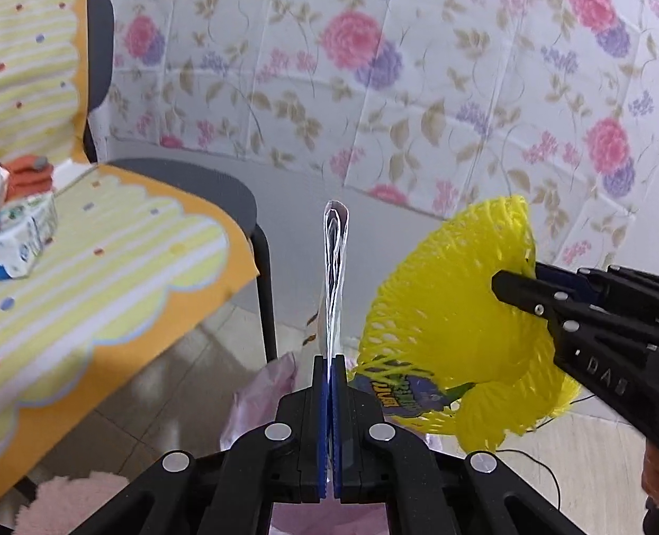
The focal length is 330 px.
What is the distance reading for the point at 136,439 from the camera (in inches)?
19.86

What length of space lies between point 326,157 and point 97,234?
0.430 meters

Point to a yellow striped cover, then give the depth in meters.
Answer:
[60,296], 0.188 meters

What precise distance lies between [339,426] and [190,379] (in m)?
0.690

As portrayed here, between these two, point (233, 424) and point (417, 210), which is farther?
point (417, 210)

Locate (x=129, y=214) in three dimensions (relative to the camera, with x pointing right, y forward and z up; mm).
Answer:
(-209, 294, 59)

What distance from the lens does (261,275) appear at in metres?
0.413

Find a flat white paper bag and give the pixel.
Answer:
(336, 264)

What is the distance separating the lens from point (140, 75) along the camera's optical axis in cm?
57.3

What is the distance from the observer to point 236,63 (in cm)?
52.5

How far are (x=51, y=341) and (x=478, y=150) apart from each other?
0.618m

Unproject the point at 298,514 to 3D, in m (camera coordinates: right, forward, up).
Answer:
(-0.042, 0.353, -0.337)

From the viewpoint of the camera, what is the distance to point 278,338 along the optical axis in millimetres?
809

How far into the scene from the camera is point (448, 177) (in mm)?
541

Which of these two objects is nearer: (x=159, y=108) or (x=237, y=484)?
(x=237, y=484)

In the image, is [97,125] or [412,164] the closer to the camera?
[412,164]

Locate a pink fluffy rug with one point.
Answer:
[75, 502]

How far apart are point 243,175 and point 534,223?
1.946ft

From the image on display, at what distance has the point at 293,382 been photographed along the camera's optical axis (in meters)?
0.423

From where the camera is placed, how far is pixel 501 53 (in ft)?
1.305
